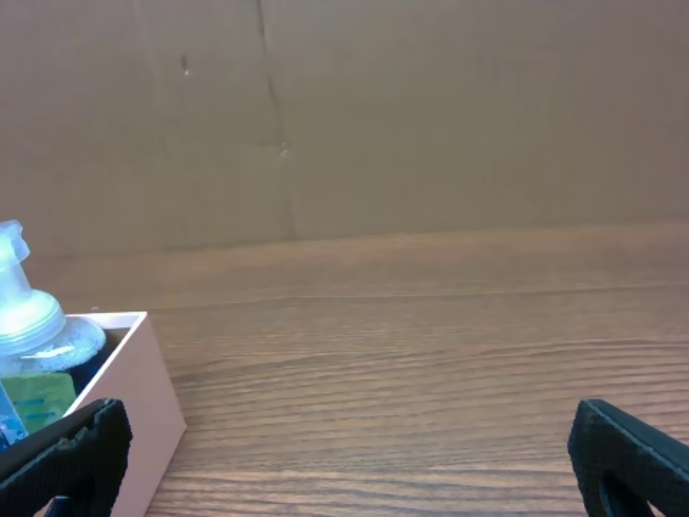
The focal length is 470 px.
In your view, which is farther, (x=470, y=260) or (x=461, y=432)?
(x=470, y=260)

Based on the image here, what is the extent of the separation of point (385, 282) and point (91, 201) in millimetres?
418

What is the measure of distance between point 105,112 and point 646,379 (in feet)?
2.082

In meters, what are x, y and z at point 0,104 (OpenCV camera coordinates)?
(-0.429, -0.193, 0.574)

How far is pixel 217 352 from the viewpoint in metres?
0.433

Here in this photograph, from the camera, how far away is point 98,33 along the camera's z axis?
21.03 inches

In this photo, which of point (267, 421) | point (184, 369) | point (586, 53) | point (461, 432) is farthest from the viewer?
point (586, 53)

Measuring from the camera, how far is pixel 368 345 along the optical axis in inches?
16.62

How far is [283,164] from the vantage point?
0.596 m

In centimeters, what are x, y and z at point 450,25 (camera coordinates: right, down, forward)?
(11.8, -26.0, 51.5)

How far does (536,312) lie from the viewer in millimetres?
444

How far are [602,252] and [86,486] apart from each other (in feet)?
1.882

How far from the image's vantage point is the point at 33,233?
655 millimetres

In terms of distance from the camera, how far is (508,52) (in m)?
0.525

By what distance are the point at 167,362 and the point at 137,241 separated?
0.946 ft

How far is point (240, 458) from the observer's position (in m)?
0.322

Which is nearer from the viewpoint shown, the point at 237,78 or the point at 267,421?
the point at 267,421

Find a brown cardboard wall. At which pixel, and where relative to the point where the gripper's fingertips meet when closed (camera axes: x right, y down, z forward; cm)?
[464,117], offset (14.5, -20.5, 46.5)
